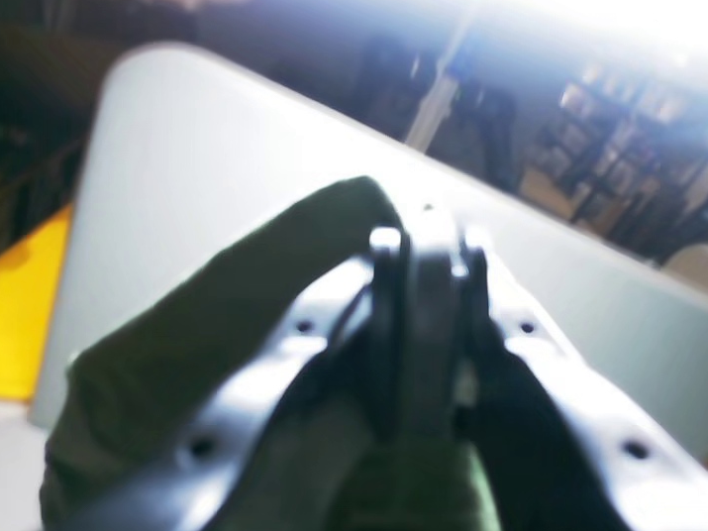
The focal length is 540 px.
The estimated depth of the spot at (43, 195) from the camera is 87.9 centimeters.
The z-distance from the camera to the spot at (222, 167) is 44.7 centimeters.
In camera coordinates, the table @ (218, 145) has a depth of 43.8 centimeters.
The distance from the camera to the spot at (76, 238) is 49.2 centimeters.
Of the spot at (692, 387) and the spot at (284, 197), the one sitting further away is the spot at (692, 387).
